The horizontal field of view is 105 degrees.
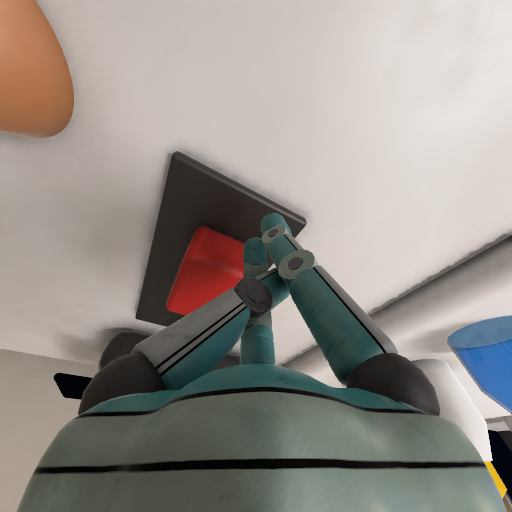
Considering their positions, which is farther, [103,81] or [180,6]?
[103,81]

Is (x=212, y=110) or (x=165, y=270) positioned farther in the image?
(x=165, y=270)

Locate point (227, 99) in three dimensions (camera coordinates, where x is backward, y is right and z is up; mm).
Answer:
(-144, -21, 116)

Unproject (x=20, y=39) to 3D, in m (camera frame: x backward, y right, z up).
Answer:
(-0.112, -0.136, 0.125)

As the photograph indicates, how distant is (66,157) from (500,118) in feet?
1.167

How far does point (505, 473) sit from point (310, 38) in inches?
70.31

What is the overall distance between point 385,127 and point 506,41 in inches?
2.80

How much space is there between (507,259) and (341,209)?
0.195m

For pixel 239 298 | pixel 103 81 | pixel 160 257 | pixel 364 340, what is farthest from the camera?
pixel 160 257

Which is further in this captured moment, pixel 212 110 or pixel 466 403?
pixel 466 403

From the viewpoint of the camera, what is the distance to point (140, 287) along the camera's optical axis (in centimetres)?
29.5

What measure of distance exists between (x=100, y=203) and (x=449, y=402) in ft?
1.817

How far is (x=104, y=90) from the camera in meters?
0.142

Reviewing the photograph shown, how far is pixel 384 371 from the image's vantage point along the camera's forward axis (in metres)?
0.045

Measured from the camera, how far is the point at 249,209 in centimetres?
19.0

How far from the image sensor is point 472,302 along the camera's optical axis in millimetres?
239

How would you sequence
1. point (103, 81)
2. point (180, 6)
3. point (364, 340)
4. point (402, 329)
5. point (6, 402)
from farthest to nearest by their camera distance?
point (6, 402) → point (402, 329) → point (103, 81) → point (180, 6) → point (364, 340)

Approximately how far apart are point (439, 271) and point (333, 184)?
0.674 ft

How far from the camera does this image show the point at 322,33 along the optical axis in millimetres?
121

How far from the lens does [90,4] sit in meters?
0.115

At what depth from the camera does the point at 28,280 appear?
0.290 m

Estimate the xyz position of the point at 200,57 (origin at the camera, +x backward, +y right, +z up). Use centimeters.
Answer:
(-12.9, -3.7, 13.2)

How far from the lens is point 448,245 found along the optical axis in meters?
0.229
